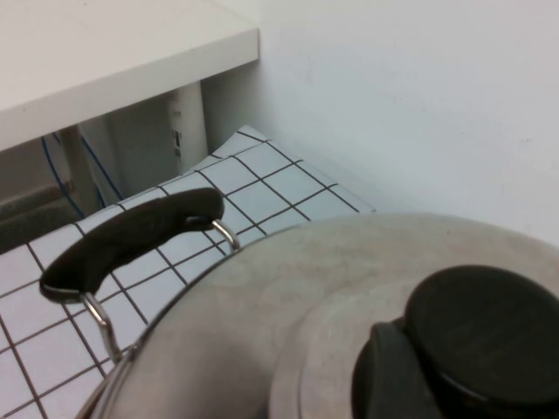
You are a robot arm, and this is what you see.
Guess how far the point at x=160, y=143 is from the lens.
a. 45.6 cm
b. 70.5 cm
b.
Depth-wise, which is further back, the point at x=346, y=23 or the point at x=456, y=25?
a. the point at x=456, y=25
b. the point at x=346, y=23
b.
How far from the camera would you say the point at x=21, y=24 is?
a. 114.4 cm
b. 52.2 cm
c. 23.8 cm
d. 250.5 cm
b.
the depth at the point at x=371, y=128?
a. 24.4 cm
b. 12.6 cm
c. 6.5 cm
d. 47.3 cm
d.
